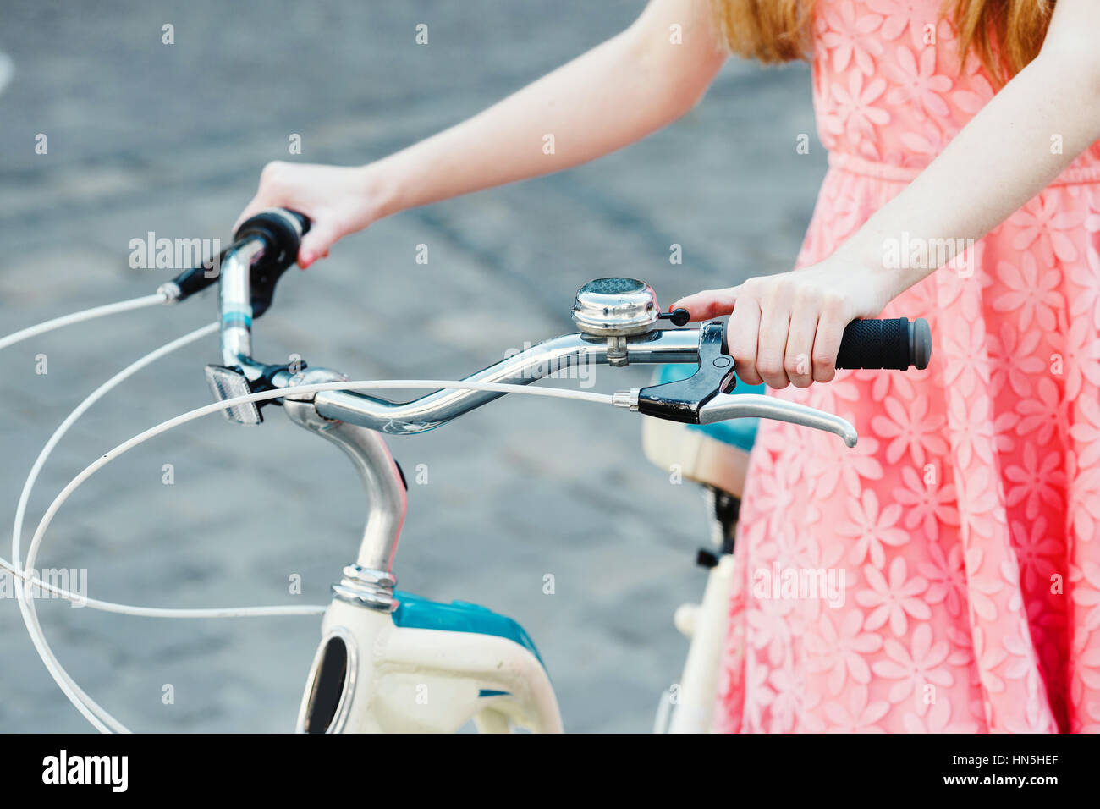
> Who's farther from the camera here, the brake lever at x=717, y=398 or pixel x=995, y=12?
pixel x=995, y=12
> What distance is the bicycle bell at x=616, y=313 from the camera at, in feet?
4.5
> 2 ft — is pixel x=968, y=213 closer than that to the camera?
Nope
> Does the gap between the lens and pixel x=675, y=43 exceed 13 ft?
Nope
